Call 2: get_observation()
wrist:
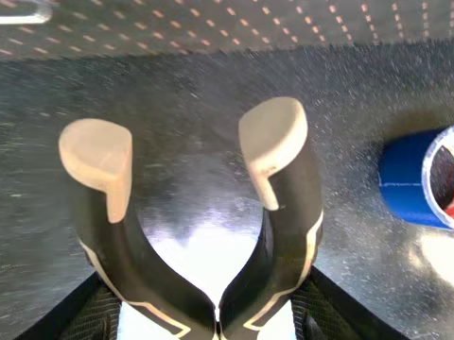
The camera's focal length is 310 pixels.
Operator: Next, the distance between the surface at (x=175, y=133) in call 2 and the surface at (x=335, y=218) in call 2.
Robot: 163 mm
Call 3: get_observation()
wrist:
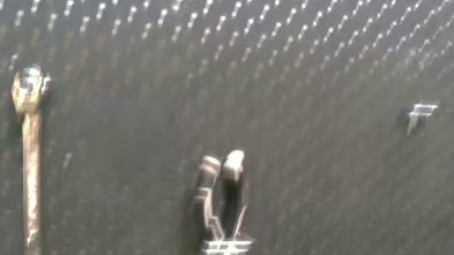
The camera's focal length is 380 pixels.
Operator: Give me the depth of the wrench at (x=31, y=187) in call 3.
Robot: 310 mm
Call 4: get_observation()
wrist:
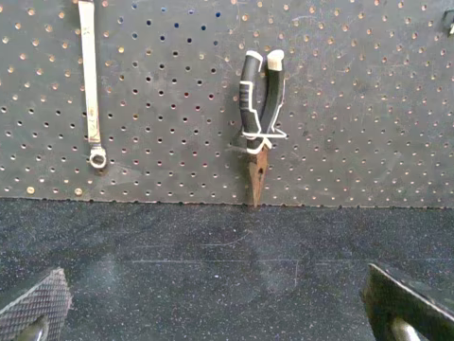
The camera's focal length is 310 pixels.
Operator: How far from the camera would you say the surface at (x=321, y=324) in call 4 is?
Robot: 257 mm
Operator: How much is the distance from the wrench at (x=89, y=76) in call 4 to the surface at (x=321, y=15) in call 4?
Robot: 232 mm
